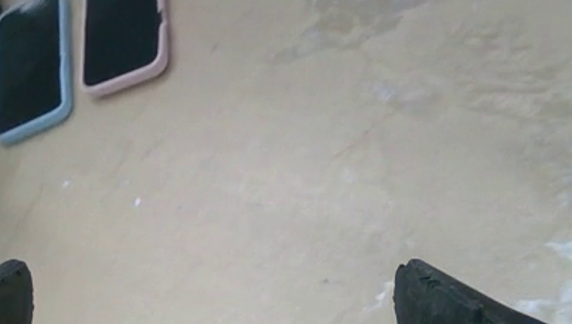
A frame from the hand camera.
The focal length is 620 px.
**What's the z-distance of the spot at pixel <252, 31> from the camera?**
18.7 inches

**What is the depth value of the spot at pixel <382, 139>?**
15.6 inches

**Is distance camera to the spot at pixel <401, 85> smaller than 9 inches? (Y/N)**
N

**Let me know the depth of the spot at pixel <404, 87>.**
16.1 inches

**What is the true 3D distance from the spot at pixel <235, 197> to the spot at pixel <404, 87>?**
5.1 inches

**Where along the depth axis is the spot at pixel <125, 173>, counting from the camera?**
17.6 inches

